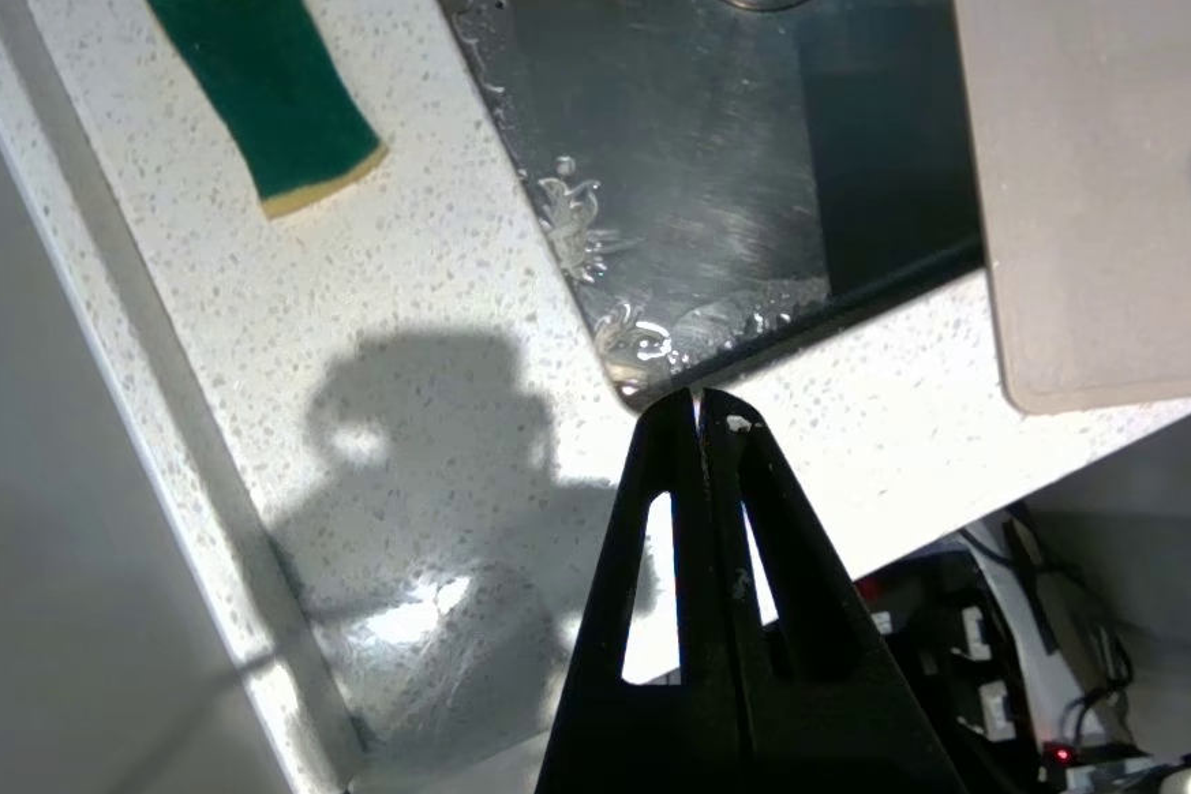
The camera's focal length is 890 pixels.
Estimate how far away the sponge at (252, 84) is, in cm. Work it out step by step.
Actual size ≈ 5.0 cm
Edge pixels: (212, 106), (325, 45)
Apparent size = √((325 − 212)² + (106 − 45)²) = 128 px
Depth = focal length × actual size ÷ apparent size = 890 × 5.0 ÷ 128 = 34.8 cm
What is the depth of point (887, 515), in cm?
38.8
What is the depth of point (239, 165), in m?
0.368
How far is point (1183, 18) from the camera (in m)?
0.405
